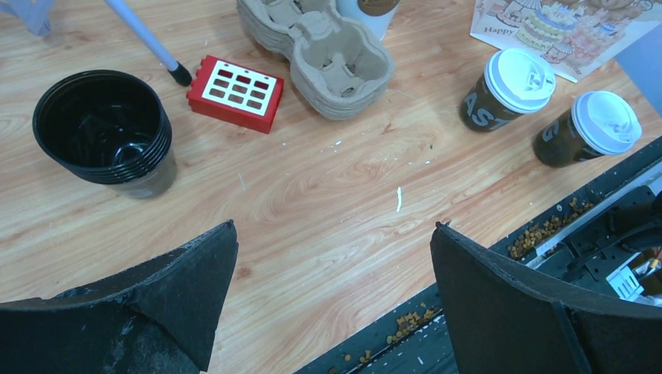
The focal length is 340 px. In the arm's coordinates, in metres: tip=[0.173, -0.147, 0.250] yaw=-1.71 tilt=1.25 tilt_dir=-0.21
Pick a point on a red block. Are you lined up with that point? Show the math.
Red block: pixel (235, 93)
Going straight down, the gripper lands at: (289, 279)
Offset right in the image ≈ -0.077 m
Offset up in the image ≈ 0.205 m
Image right, in the arm's axes = (cos(yaw), sin(yaw)) = (cos(-1.71), sin(-1.71)) = (-0.139, -0.990)
Image up, in the arm's axes = (-sin(yaw), cos(yaw)) = (0.990, -0.139)
Move = offset right · image right + offset up · image up = -0.077 · (-0.139, -0.990) + 0.205 · (0.990, -0.139) = (0.214, 0.048) m
Target = tip + move = (0.173, -0.147) + (0.214, 0.048) = (0.387, -0.099) m
Length of the move = √(0.214² + 0.048²) = 0.219 m
Lined up (within 0.02 m)? 0.219 ≥ 0.02, so no
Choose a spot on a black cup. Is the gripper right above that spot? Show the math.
Black cup: pixel (102, 130)
Going straight down, the gripper lands at: (289, 279)
Offset right in the image ≈ -0.188 m
Offset up in the image ≈ 0.126 m
Image right, in the arm's axes = (cos(yaw), sin(yaw)) = (cos(-1.71), sin(-1.71)) = (-0.139, -0.990)
Image up, in the arm's axes = (-sin(yaw), cos(yaw)) = (0.990, -0.139)
Move = offset right · image right + offset up · image up = -0.188 · (-0.139, -0.990) + 0.126 · (0.990, -0.139) = (0.151, 0.169) m
Target = tip + move = (0.173, -0.147) + (0.151, 0.169) = (0.324, 0.022) m
Length of the move = √(0.151² + 0.169²) = 0.227 m
Lined up (within 0.02 m)? 0.227 ≥ 0.02, so no
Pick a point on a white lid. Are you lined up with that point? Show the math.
White lid: pixel (520, 78)
Going straight down, the gripper lands at: (289, 279)
Offset right in the image ≈ 0.259 m
Offset up in the image ≈ 0.236 m
Image right, in the arm's axes = (cos(yaw), sin(yaw)) = (cos(-1.71), sin(-1.71)) = (-0.139, -0.990)
Image up, in the arm's axes = (-sin(yaw), cos(yaw)) = (0.990, -0.139)
Move = offset right · image right + offset up · image up = 0.259 · (-0.139, -0.990) + 0.236 · (0.990, -0.139) = (0.198, -0.289) m
Target = tip + move = (0.173, -0.147) + (0.198, -0.289) = (0.371, -0.436) m
Length of the move = √(0.198² + (-0.289)²) = 0.350 m
Lined up (within 0.02 m)? 0.350 ≥ 0.02, so no
